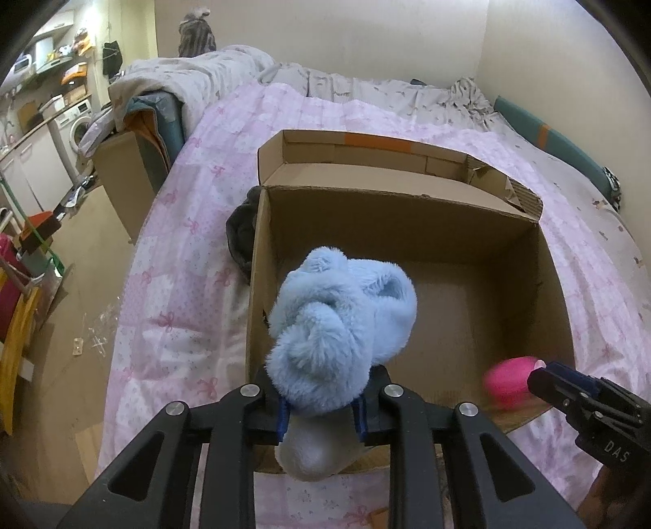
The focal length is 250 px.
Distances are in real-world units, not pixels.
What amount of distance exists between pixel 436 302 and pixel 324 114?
64.1 cm

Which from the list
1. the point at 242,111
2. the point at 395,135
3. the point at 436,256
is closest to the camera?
the point at 436,256

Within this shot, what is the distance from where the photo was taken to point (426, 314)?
0.25 meters

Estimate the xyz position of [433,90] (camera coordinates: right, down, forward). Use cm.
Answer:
(61.9, -104.0, 101.2)

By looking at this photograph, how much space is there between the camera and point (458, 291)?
0.865 ft

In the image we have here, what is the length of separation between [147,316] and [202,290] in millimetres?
77

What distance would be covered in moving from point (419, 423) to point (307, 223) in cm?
17.4

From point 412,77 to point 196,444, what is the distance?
71.62 inches

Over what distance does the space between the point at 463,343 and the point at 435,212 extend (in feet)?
0.48

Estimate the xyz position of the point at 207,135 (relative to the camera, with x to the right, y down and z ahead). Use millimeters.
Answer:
(-216, -266, 381)

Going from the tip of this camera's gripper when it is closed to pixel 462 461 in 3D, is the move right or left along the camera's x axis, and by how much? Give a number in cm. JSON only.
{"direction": "right", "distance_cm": 3.8}

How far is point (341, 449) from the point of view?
85 millimetres

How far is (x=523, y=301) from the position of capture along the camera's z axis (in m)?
0.22

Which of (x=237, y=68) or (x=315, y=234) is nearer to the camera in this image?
(x=315, y=234)

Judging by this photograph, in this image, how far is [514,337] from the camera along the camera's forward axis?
0.23 metres

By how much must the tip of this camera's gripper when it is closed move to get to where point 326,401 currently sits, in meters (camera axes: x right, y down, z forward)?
(0.001, 0.004, -0.058)

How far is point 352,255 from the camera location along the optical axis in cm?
25.6

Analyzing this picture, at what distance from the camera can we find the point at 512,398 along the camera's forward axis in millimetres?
172

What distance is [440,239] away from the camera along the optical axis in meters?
0.23

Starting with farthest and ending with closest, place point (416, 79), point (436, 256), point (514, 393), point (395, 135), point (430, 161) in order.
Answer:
1. point (416, 79)
2. point (395, 135)
3. point (430, 161)
4. point (436, 256)
5. point (514, 393)

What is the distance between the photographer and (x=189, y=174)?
13.18 inches

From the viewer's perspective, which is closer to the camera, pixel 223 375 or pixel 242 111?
pixel 223 375

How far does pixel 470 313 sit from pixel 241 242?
0.905ft

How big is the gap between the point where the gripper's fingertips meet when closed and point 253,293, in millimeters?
46

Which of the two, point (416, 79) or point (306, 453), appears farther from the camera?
point (416, 79)

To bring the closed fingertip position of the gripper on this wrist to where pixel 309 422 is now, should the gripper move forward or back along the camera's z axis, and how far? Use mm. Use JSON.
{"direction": "back", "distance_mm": 44}

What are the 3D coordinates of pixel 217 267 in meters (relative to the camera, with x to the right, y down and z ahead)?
(-0.126, -0.012, 0.282)
